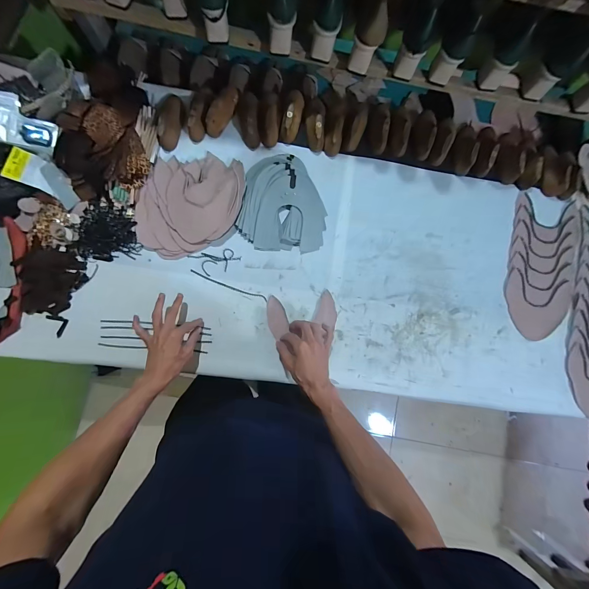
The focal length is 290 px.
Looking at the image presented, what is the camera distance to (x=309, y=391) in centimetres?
53.7

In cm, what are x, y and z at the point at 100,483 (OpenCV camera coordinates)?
(-24.6, 23.9, 36.2)

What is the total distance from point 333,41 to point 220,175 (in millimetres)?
367

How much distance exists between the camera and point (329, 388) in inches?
20.95

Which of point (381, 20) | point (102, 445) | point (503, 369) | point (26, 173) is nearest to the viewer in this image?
point (102, 445)

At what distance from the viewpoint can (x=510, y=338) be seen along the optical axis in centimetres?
70.2

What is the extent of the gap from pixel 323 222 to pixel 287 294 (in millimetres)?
198

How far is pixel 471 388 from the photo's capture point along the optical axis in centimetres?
68.1

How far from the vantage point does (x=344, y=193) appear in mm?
720

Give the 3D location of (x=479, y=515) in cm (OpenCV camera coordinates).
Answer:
(91.8, 109.9, 142.0)

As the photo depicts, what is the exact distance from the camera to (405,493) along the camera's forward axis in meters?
0.382

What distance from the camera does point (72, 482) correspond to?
1.078ft

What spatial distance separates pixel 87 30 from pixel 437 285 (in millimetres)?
1120

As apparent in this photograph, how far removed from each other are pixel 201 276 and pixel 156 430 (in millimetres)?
349

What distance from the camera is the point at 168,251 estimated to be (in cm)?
66.6

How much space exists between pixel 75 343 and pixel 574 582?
208.4 centimetres

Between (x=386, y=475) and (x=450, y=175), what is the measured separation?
72.0 cm

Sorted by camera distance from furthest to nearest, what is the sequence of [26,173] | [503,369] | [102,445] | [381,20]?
[503,369] > [26,173] > [381,20] > [102,445]

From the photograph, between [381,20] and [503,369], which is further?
[503,369]

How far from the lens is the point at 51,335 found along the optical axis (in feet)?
2.031

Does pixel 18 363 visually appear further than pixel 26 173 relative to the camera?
Yes

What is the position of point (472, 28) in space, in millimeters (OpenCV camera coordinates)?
(346, -515, 554)

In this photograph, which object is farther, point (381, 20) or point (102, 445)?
point (381, 20)
